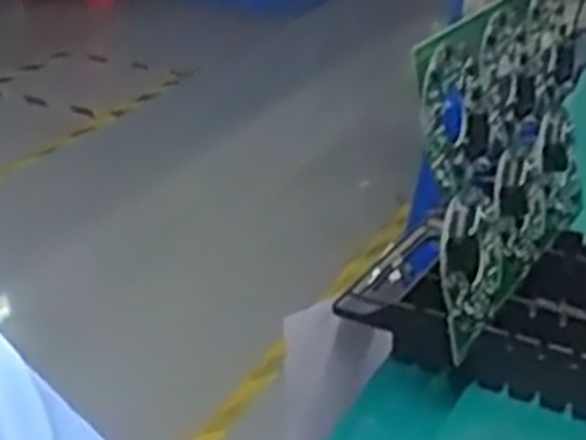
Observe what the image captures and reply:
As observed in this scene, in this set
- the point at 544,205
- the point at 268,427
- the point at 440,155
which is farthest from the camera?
the point at 268,427

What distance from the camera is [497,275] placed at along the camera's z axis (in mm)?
527

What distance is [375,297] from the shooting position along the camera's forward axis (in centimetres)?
56.6

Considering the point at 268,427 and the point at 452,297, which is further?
the point at 268,427

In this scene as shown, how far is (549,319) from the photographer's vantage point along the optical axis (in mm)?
520

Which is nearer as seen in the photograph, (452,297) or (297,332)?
(452,297)

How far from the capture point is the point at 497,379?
20.48 inches

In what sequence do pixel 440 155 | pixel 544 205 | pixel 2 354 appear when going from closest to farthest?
pixel 2 354, pixel 440 155, pixel 544 205

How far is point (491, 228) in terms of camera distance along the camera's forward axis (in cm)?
51.8

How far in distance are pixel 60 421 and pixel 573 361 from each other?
0.256 m

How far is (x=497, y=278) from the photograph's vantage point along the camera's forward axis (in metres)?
0.525

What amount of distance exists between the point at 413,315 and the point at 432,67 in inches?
5.14

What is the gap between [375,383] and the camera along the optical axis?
551 millimetres

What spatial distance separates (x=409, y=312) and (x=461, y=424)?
0.061m

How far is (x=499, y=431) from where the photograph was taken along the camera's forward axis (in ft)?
1.633

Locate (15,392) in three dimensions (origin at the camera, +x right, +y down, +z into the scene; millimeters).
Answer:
(-84, 52, 323)

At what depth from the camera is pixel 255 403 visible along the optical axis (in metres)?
1.698

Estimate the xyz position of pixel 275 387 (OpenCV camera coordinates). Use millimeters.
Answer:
(-28, 259, 1660)

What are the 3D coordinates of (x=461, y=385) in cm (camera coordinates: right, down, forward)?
(8.3, 8.1, 52.9)

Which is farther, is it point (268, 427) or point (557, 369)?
point (268, 427)

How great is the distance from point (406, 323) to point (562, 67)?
6.91 inches

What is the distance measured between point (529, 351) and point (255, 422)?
1.209m
